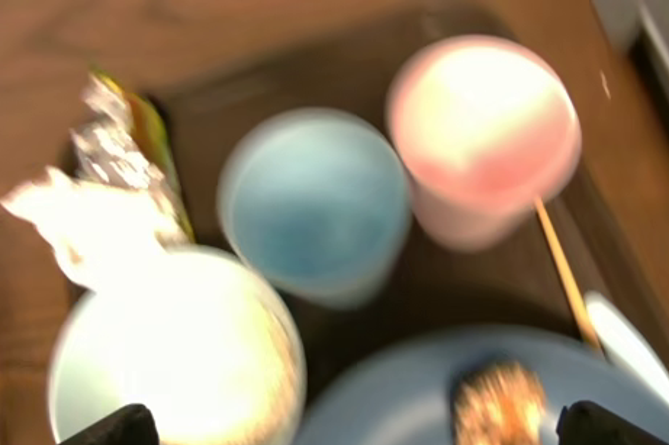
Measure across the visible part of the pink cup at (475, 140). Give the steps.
Physical size ≈ 7.3 cm
Endpoints: (405, 162), (574, 110)
Size in the image = √((574 − 405)² + (162 − 110)²) = 177 px
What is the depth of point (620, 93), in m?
0.290
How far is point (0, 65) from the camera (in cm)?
34.3
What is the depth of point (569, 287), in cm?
25.2
